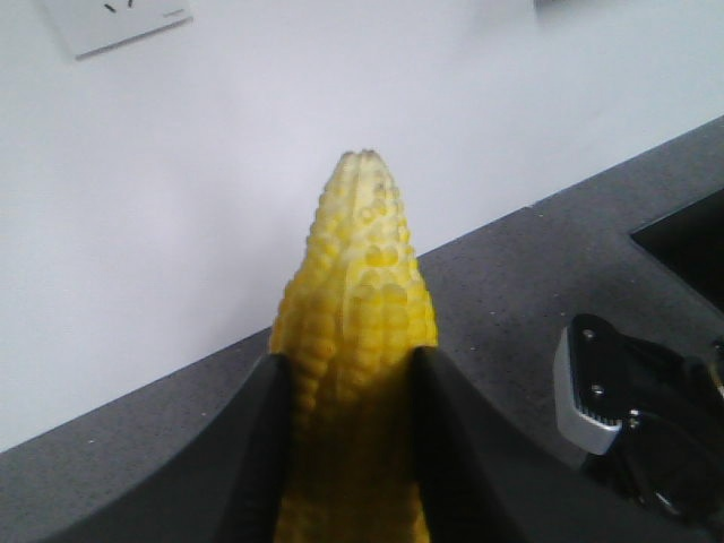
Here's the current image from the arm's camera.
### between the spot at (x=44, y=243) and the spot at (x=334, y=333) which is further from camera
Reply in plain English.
The spot at (x=44, y=243) is the more distant one.

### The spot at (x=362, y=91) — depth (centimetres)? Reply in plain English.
That's 49.5 cm.

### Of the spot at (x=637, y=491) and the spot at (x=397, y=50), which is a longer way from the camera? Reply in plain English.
It would be the spot at (x=397, y=50).

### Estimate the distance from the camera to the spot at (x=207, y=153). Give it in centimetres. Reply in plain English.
It's 46.6 cm away.

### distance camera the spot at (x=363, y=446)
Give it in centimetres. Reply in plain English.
10.8 cm, roughly.

